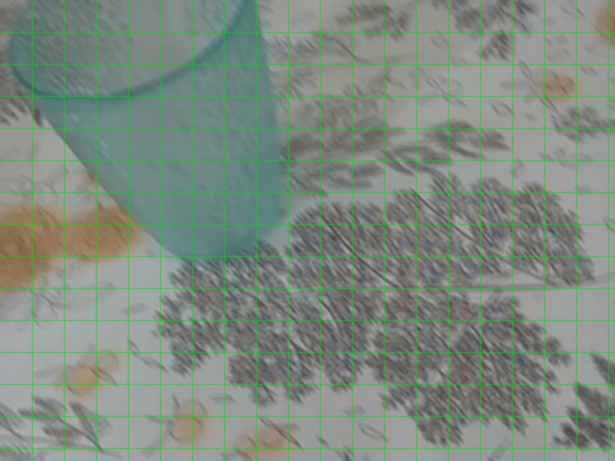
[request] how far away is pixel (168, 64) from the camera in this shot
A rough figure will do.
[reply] 28 centimeters
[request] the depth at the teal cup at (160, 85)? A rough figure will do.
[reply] 20 centimeters
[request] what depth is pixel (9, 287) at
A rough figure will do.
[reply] 30 centimeters
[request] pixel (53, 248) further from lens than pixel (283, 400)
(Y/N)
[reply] Y
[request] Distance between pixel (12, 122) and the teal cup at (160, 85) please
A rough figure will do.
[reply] 19 centimeters
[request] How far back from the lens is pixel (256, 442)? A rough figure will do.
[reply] 24 centimeters
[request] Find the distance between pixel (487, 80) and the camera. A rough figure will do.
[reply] 32 centimeters
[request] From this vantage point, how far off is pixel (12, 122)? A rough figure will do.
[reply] 37 centimeters
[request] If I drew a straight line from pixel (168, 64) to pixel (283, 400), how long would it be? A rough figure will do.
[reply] 13 centimeters
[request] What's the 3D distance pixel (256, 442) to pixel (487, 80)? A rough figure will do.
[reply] 18 centimeters
